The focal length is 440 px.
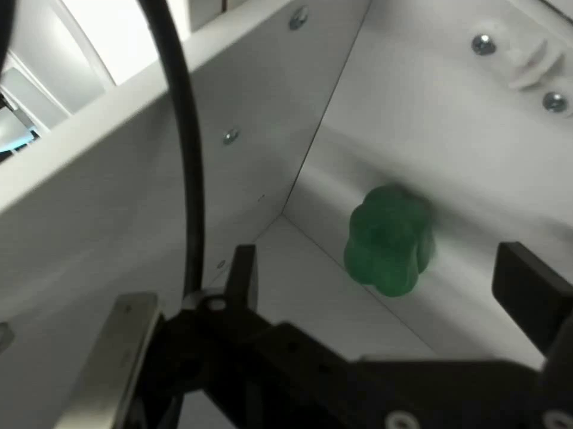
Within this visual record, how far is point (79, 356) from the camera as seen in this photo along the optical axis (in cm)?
19.2

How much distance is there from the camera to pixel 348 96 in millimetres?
226

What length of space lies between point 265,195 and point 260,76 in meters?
0.13

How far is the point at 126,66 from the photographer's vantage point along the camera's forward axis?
17.3 cm

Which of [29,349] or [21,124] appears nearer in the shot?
[29,349]

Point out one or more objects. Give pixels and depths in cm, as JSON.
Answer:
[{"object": "cupboard", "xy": [407, 112], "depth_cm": 20.5}]

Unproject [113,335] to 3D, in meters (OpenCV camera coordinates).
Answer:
(-0.040, 0.028, 0.102)

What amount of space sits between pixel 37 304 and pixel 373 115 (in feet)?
0.55

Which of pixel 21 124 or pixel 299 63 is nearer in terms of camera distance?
pixel 299 63

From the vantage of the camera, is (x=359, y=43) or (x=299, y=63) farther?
(x=359, y=43)

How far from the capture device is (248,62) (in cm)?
13.5

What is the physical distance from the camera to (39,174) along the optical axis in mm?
97

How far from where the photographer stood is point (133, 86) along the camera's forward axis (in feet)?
0.36

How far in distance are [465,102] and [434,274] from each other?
12.8 cm

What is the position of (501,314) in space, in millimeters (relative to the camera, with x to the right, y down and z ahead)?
(125, 58, 253)

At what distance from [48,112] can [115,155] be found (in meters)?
0.24

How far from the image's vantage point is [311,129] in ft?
0.83

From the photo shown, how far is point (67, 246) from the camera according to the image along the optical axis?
0.12 m
